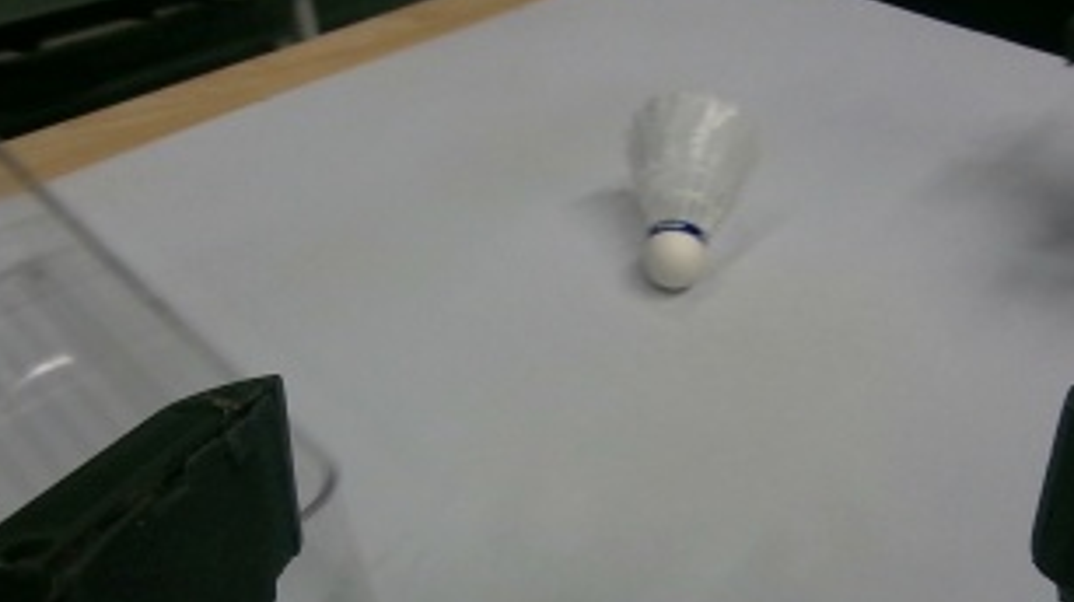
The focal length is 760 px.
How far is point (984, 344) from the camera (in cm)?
31.2
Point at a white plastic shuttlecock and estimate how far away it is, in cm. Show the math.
Location: (694, 141)
Opposite edges: (694, 92), (694, 281)
Size in the image = 281 - 92 = 189 px
Actual size: about 8.3 cm
Depth = focal length * actual size / size in the image = 760 * 8.3 / 189 = 33.4 cm
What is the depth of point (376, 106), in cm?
41.7
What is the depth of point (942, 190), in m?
0.391
